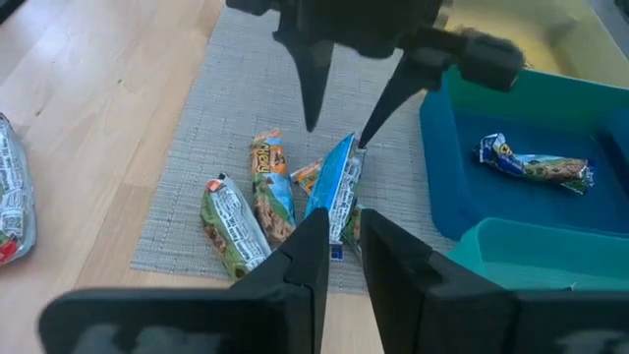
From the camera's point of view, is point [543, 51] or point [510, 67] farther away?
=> Point [543, 51] is farther.
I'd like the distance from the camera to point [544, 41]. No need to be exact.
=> Estimated at 49 cm.
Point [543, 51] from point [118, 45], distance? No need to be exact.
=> Looks like 58 cm.
